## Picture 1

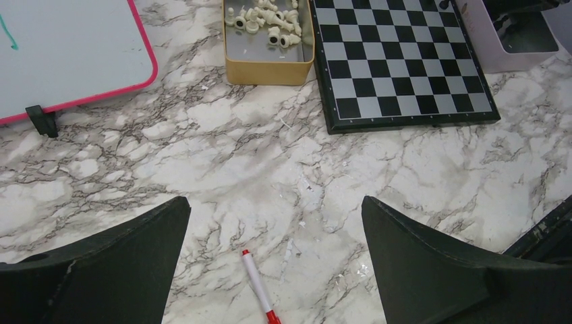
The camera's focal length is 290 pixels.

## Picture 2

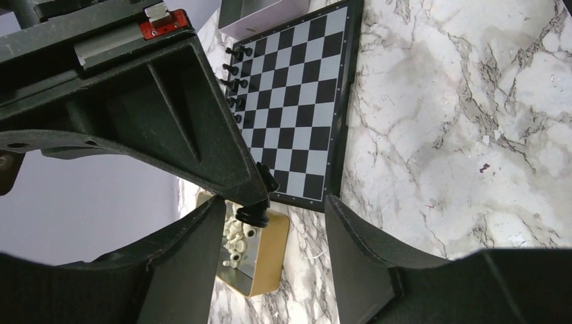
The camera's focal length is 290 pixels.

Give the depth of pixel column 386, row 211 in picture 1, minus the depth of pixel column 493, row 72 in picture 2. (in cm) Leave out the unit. -15.1
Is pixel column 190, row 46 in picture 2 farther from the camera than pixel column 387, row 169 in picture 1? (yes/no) No
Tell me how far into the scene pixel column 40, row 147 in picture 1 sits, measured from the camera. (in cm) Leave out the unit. 33.7
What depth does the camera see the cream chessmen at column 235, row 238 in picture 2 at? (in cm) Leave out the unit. 49.0
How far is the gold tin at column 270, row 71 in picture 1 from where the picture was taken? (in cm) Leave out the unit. 38.3
